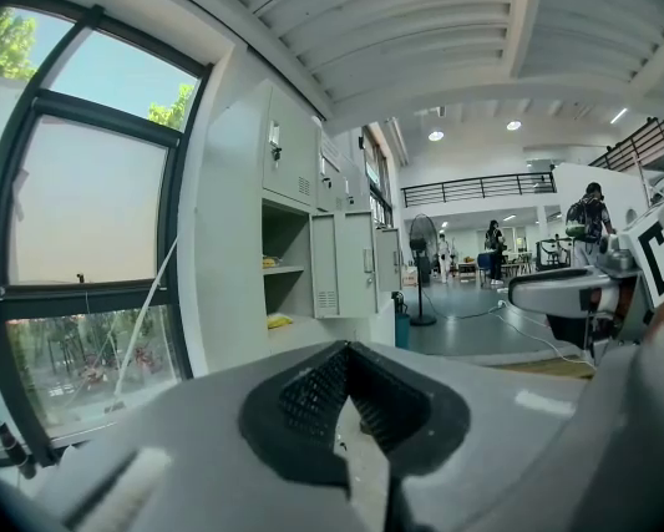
<question>is the camera less than 1 metre away from point (x=219, y=270)
Return a boolean.</question>
<answer>true</answer>
<question>point (x=411, y=97) vs point (x=498, y=172), which is further away</question>
<answer>point (x=498, y=172)</answer>
<question>please estimate depth for point (x=289, y=136)
Answer in m.</question>
<answer>0.60</answer>
<question>For this photo, is point (x=280, y=80) or point (x=477, y=178) closer to the camera?</question>
<answer>point (x=280, y=80)</answer>
<question>What is the distance between point (x=411, y=97) and point (x=477, y=178), measured point to point? Answer in m.</question>
<answer>4.59</answer>
